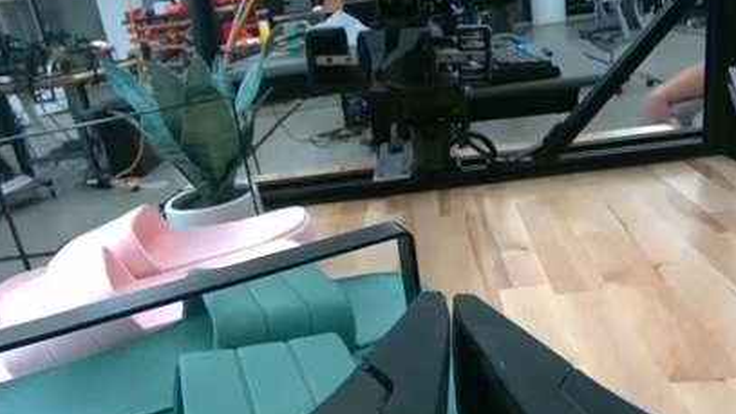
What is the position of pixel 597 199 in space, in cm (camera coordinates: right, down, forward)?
(19.2, -0.6, 48.1)

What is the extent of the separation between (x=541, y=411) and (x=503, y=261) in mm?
371

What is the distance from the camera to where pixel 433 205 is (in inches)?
20.65

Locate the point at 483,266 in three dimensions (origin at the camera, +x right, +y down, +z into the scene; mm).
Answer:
(84, 43, 421)

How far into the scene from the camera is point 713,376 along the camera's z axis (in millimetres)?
290

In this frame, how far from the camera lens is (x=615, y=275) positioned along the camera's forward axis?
1.257 ft

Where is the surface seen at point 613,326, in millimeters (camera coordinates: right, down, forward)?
(145, 70, 337)

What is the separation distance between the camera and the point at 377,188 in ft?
1.932

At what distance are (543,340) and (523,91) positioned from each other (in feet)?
1.500

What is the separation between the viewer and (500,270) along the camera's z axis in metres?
0.412

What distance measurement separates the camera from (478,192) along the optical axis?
533 mm

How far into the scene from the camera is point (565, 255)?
0.414 meters

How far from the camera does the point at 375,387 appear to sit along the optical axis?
0.068m

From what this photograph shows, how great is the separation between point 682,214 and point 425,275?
0.670ft

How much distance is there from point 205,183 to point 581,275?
1.208 feet

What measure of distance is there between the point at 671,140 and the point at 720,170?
0.290 feet

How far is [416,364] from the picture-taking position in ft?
0.244
